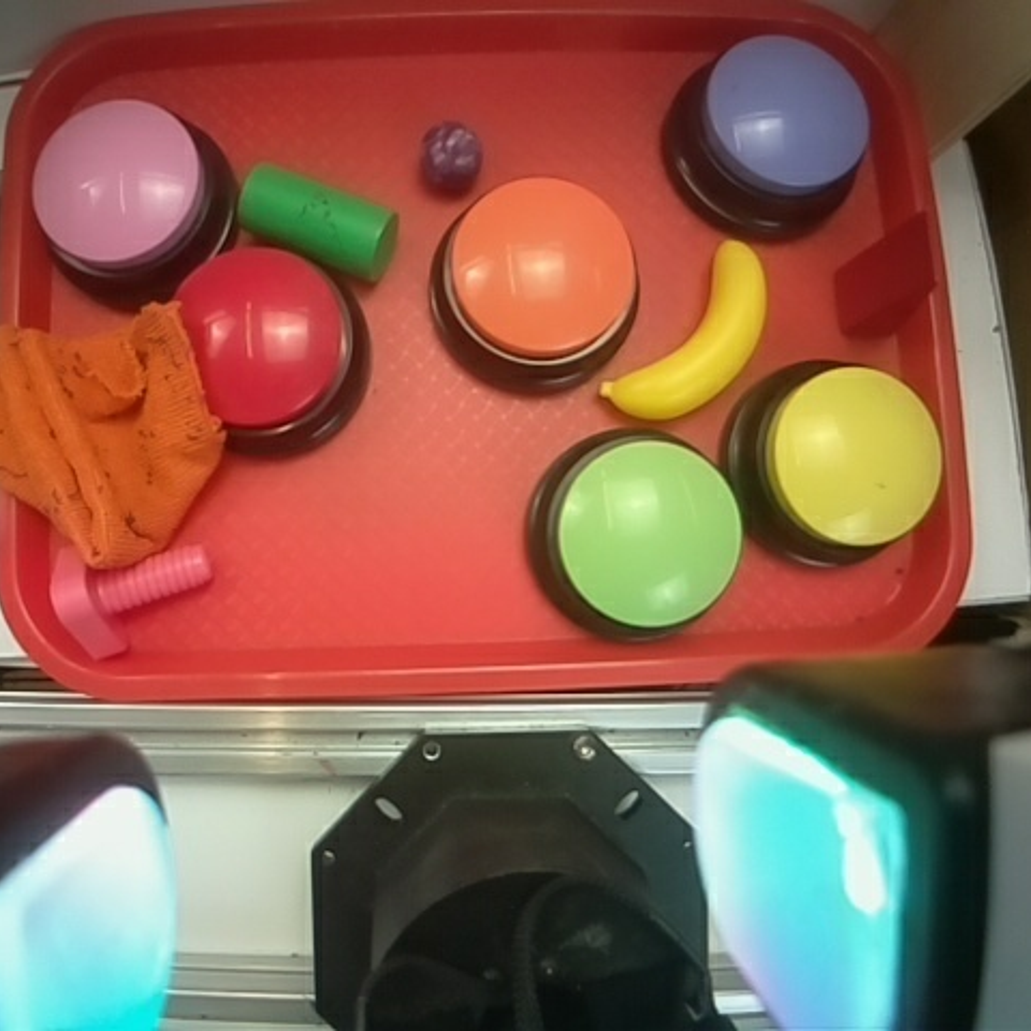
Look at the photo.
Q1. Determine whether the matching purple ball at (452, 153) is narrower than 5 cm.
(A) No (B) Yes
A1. (B) Yes

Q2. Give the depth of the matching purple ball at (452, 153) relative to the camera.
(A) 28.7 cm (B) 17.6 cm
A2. (A) 28.7 cm

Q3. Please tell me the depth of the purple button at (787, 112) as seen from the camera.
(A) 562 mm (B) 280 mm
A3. (B) 280 mm

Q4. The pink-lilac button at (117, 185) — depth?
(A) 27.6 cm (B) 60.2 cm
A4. (A) 27.6 cm

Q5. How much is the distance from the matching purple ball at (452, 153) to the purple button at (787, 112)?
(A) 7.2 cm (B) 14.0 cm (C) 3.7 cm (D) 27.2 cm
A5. (B) 14.0 cm

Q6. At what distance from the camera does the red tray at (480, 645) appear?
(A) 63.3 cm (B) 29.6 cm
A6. (B) 29.6 cm

